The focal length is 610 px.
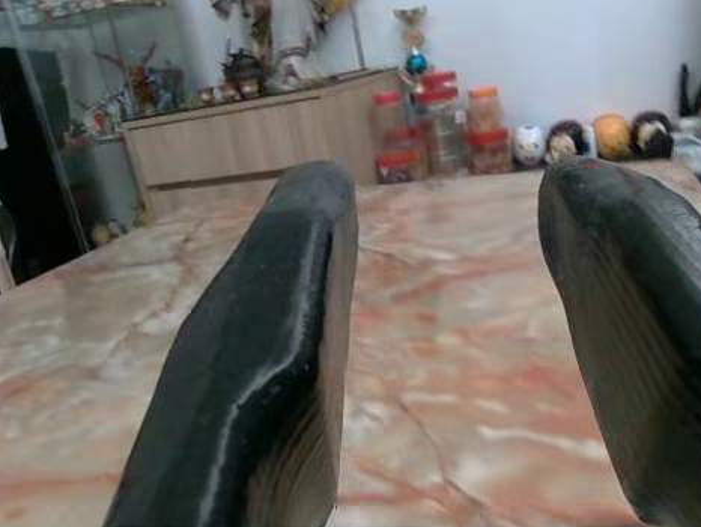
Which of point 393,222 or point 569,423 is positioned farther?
point 393,222

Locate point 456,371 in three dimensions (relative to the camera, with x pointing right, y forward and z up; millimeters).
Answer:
(72, 413, -73)

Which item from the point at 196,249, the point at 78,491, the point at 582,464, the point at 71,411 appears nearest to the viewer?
the point at 582,464

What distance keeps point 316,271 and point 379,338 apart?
1.380 ft

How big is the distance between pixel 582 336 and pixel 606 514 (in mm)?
226

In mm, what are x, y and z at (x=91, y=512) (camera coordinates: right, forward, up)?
(-142, 349, -137)

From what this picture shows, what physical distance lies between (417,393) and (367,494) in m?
0.094

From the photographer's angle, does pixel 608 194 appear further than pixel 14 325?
No

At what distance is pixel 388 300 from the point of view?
55.2 centimetres

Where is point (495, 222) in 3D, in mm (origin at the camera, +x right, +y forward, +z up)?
(174, 719, 49)

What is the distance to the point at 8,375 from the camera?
556mm

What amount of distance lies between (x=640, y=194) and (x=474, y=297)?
459 millimetres

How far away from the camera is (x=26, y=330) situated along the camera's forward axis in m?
0.664

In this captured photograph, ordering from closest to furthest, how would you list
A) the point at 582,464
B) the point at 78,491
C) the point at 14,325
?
the point at 582,464 → the point at 78,491 → the point at 14,325

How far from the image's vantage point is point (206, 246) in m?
0.856

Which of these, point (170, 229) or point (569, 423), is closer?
point (569, 423)

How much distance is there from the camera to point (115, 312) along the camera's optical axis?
664 mm

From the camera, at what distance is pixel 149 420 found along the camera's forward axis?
0.218ft

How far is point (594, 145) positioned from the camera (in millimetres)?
1601

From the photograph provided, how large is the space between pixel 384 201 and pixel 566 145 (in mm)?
912

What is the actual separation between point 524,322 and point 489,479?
0.581 feet

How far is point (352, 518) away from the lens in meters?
0.301

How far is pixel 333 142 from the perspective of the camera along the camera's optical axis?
1362 millimetres
